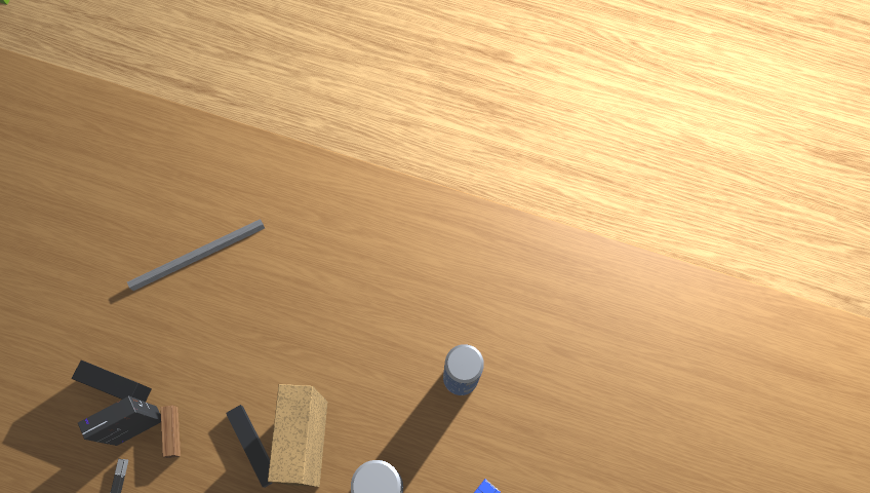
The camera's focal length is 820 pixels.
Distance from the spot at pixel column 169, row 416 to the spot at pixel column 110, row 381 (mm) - 97 millimeters
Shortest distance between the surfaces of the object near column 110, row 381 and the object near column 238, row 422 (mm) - 123 millimeters
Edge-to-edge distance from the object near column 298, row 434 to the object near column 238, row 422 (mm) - 14 millimeters
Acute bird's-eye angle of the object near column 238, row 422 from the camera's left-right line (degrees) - 60°
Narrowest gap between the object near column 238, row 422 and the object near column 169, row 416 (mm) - 74 millimeters
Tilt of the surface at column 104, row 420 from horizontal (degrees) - 1°
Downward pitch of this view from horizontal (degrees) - 72°
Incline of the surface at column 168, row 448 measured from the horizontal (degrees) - 1°
